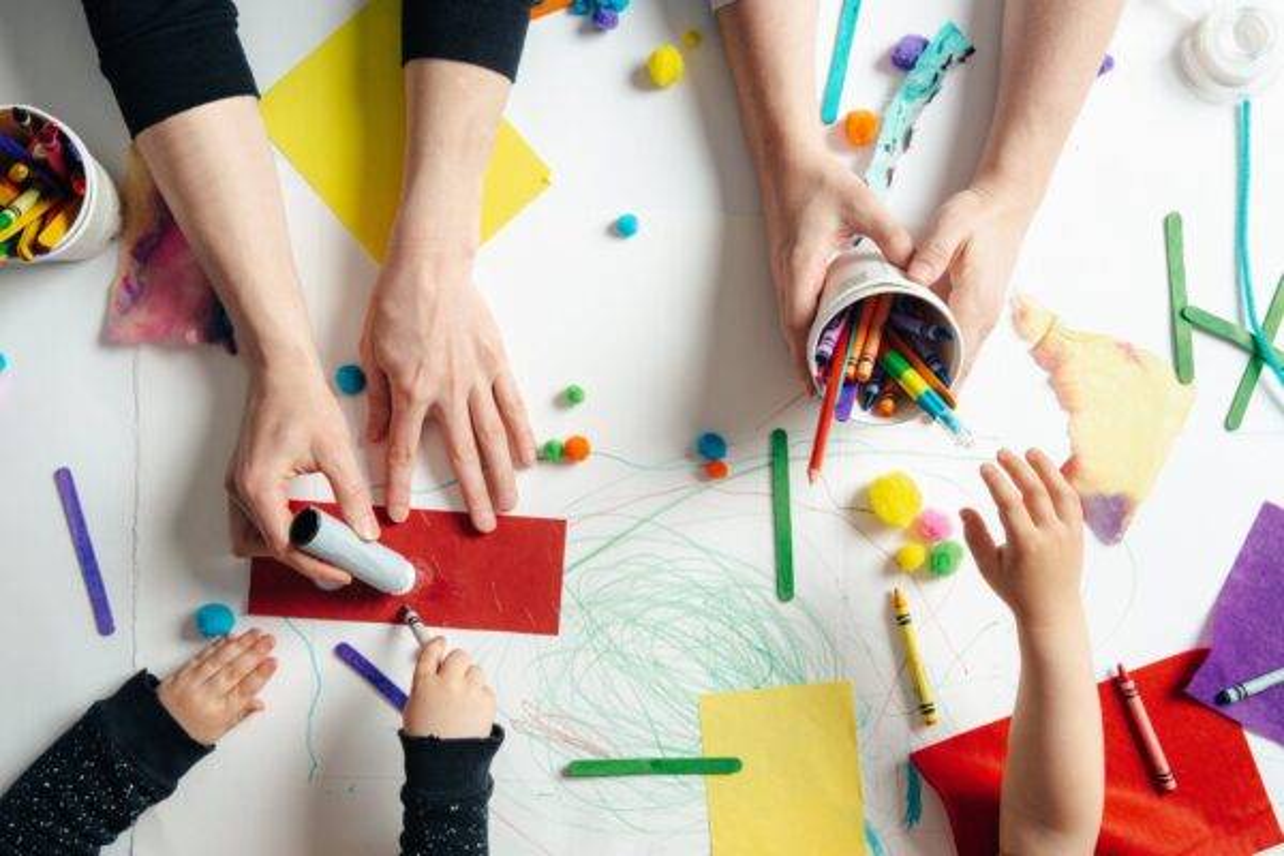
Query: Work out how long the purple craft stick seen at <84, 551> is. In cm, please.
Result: 11.4 centimeters.
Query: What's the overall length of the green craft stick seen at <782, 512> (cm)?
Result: 11.3 centimeters.
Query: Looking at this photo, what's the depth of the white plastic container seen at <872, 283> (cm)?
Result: 97.1 centimeters.
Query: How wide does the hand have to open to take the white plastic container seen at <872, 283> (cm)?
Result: 8.2 centimeters.
